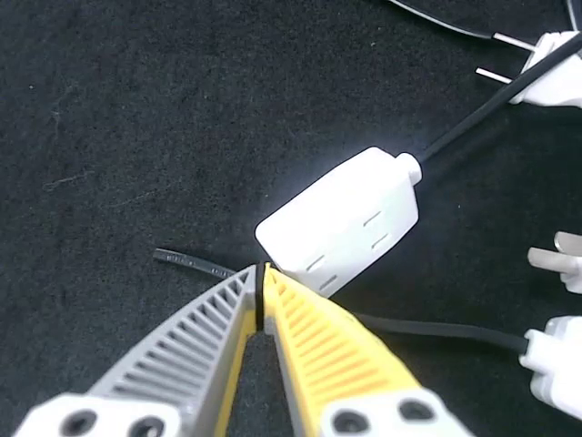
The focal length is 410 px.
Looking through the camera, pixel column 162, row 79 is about 6.7 inches away.
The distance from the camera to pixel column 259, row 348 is 5.6 inches.
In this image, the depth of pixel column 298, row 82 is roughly 6.5 inches.
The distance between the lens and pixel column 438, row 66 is 6.3 inches.
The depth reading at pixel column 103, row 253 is 6.2 inches.
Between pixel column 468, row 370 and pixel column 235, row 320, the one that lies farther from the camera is pixel column 468, row 370.
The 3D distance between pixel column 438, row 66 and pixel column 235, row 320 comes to 4.9 inches.
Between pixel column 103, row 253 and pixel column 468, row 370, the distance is 5.3 inches.
